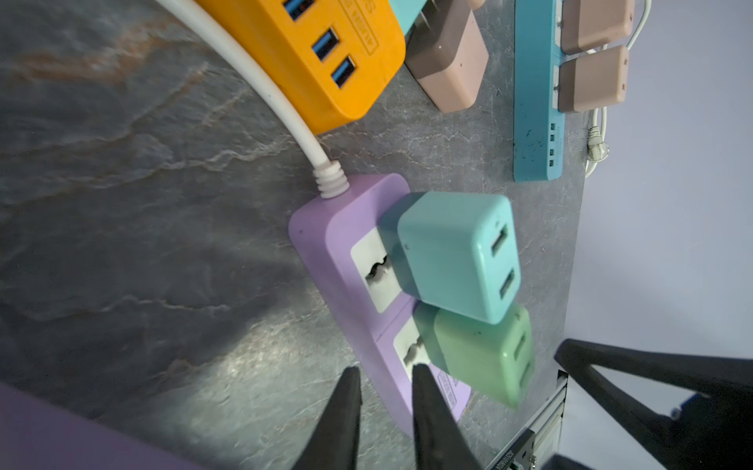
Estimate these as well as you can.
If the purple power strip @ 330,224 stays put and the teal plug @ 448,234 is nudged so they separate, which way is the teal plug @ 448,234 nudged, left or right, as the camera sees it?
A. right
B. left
A
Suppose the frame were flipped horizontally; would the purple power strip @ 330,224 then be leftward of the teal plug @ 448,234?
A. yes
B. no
B
